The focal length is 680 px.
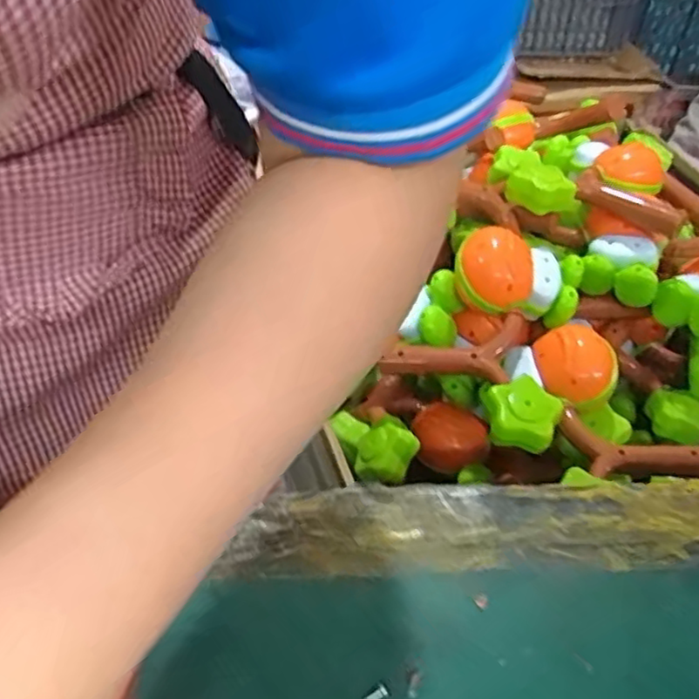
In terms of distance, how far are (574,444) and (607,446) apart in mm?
31

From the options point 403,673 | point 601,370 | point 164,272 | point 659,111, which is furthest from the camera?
point 659,111

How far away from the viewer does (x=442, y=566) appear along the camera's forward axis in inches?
11.96

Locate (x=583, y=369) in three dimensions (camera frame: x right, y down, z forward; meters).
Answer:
(0.233, 0.020, 0.680)

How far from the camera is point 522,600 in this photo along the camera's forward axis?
293mm

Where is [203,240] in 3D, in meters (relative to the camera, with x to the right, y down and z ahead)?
(-0.087, -0.064, 0.406)

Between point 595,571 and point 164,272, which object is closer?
point 595,571

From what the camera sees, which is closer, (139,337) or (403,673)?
(403,673)

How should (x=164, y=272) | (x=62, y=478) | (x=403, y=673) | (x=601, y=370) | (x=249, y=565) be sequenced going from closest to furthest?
(x=62, y=478) < (x=403, y=673) < (x=249, y=565) < (x=164, y=272) < (x=601, y=370)

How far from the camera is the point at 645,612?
290 millimetres

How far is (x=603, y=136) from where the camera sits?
90.6 cm

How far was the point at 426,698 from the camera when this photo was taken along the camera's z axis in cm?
26.1

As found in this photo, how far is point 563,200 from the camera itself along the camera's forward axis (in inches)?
28.39

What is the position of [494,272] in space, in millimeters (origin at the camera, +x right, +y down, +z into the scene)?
(148, -78, 694)

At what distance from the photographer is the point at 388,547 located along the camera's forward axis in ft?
1.014

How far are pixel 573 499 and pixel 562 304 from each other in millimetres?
415

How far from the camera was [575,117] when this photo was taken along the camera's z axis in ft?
3.235

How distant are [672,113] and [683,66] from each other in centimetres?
11.2

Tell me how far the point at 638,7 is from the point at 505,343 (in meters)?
1.141

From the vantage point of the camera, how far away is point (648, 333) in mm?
864

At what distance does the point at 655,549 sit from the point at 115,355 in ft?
1.011

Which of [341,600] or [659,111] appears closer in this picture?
[341,600]

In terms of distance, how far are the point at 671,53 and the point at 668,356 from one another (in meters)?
1.043
